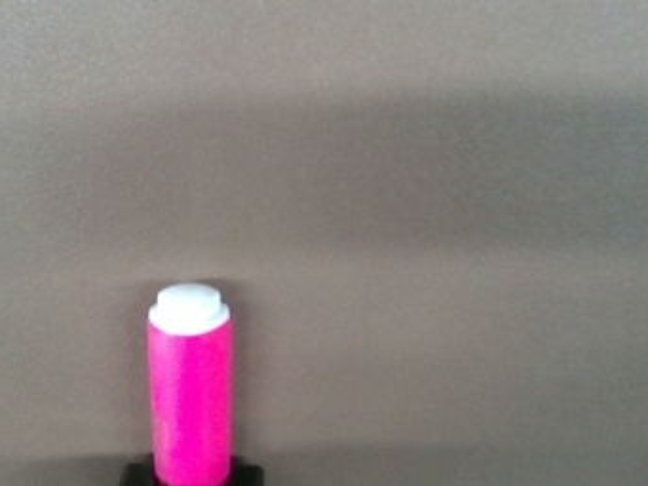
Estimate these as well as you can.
Estimate the camera's range to the spot at pixel (95, 344). I need it in inches. Digits only.
5.8
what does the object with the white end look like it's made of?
it looks like it's made of plastic.
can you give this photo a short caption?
bright pink cylinder with a white top
closer one? the spot at pixel (567, 321) / the magenta pen at (189, 395)
magenta pen at (189, 395)
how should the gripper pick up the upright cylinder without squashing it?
close gently around its sides and lift it straight up.
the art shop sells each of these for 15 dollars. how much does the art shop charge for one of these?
the art shop charges 15 dollars for one.
Looking at this photo, what's the depth of the spot at pixel (354, 274)? I need it in inches. Digits only.
5.9
